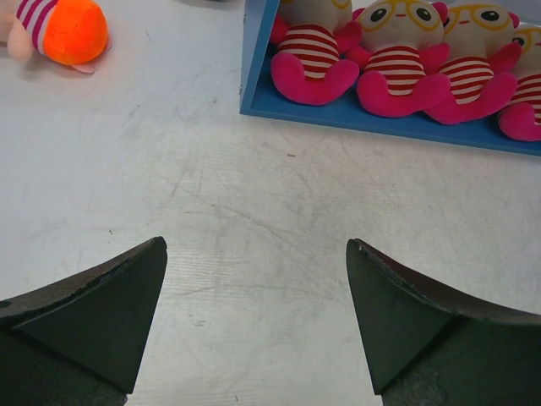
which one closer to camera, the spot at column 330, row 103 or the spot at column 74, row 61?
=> The spot at column 74, row 61
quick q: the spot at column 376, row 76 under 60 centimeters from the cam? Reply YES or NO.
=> YES
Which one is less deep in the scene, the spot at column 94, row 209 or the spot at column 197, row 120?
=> The spot at column 94, row 209
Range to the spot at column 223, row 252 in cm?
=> Approx. 37.3 centimeters
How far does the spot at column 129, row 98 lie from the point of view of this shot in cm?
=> Approx. 41.1 centimeters
